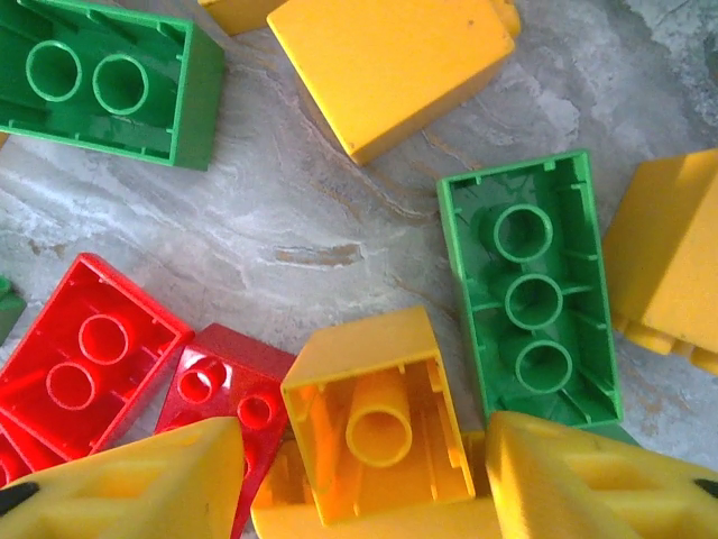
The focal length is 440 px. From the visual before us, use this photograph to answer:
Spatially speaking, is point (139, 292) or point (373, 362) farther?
point (139, 292)

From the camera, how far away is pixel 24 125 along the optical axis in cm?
10.4

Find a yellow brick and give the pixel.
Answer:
(376, 417)

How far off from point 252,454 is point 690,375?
0.12m

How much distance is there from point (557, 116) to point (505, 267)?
0.137 feet

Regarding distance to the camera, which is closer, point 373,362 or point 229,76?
point 373,362

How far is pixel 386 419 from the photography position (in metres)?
0.09

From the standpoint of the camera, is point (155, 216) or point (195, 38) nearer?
point (195, 38)

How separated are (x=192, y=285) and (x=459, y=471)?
0.286 feet

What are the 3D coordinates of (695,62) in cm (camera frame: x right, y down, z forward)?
(8.5, -5.3, 11.0)

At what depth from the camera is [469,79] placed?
86 millimetres

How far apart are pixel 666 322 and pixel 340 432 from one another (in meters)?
0.07

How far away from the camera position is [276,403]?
0.359ft

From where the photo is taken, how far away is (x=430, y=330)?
99 millimetres

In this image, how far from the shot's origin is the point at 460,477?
0.09 meters

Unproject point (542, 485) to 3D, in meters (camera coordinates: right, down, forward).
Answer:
(0.029, 0.034, 0.068)

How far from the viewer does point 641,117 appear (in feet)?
0.37

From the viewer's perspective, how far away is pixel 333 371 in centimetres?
8.8
